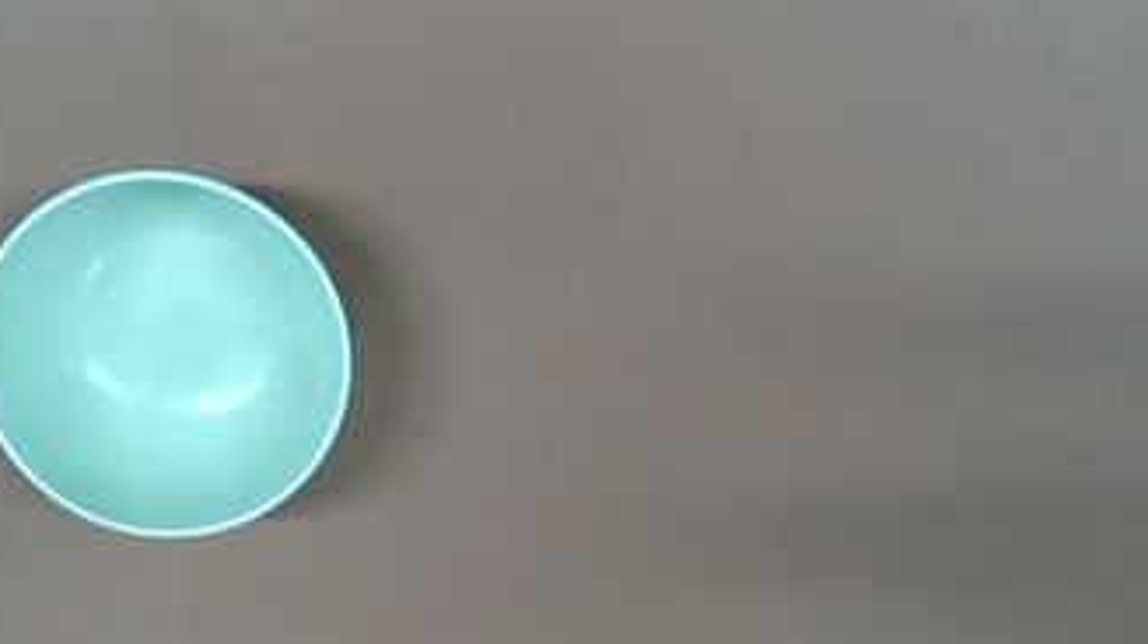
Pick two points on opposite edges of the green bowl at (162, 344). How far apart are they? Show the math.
Actual size: about 13.5 cm
Opposite edges: (162, 173), (162, 537)
Apparent size = 537 - 173 = 364 px
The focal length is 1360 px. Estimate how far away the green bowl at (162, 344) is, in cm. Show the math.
Distance from the camera = focal length * actual size / apparent size = 1360 * 13.5 / 364 = 50.4 cm
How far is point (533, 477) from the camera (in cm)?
54.6
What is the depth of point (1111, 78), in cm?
49.5
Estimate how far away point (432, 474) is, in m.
0.55
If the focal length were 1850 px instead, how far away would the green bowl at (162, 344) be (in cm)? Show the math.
Distance from the camera = focal length * actual size / apparent size = 1850 * 13.5 / 364 = 68.6 cm
